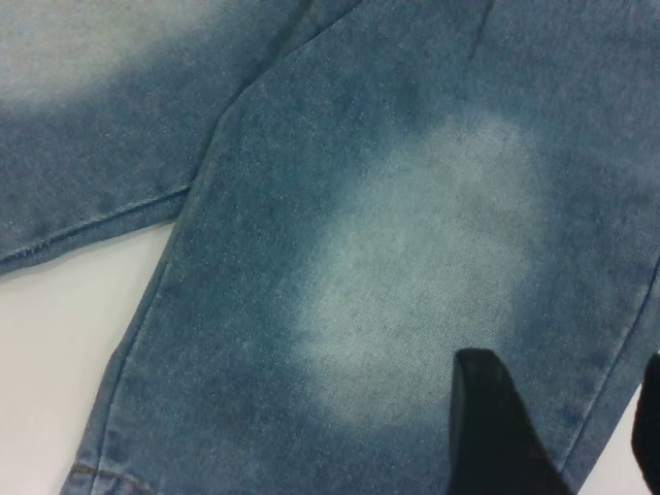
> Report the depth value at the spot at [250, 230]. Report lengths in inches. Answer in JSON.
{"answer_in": 11.6}
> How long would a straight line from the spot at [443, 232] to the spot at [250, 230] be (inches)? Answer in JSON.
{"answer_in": 3.7}
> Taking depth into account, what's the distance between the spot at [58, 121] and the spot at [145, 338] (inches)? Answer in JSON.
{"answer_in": 4.4}
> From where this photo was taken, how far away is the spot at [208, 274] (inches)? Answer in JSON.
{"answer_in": 11.4}
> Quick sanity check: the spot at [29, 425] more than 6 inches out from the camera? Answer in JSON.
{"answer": true}
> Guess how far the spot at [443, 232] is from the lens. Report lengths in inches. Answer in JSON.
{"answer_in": 12.2}
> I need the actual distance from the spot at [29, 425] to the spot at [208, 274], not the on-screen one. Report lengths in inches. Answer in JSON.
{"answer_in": 3.9}
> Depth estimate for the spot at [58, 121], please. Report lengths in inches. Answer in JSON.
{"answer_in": 11.8}
